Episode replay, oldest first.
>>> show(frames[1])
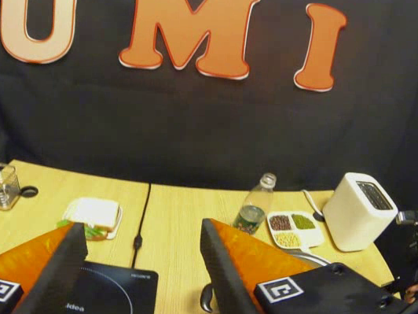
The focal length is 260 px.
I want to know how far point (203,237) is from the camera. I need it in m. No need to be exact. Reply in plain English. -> The depth of point (203,237) is 0.15 m.
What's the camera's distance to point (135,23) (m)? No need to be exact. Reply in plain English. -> The camera is separated from point (135,23) by 0.52 m.
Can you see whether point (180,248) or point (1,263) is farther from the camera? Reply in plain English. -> Of point (180,248) and point (1,263), the one farther from the camera is point (180,248).
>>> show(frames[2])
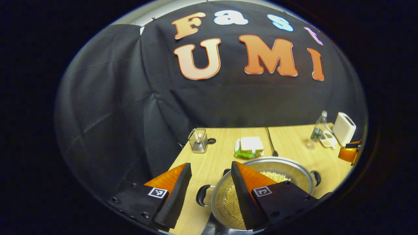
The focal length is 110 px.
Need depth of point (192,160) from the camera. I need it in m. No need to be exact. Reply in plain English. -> The picture puts point (192,160) at a depth of 0.48 m.
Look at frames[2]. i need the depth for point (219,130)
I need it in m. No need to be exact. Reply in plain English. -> The estimated depth of point (219,130) from the camera is 0.71 m.
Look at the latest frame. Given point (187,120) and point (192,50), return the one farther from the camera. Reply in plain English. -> Of point (187,120) and point (192,50), the one farther from the camera is point (187,120).
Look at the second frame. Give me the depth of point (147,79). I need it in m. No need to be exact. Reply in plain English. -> The depth of point (147,79) is 0.64 m.
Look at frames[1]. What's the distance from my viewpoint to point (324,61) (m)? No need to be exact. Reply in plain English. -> The depth at point (324,61) is 0.65 m.
